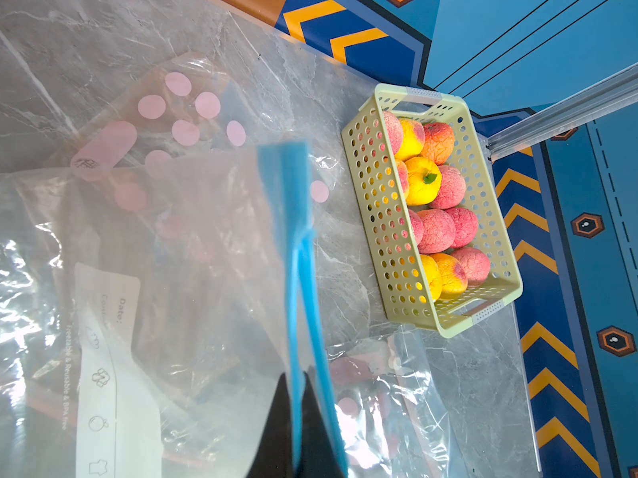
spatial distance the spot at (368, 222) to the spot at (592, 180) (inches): 20
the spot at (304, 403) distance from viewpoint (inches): 3
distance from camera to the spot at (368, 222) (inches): 15
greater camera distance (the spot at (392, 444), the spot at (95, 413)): spot at (392, 444)
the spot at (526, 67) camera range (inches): 20
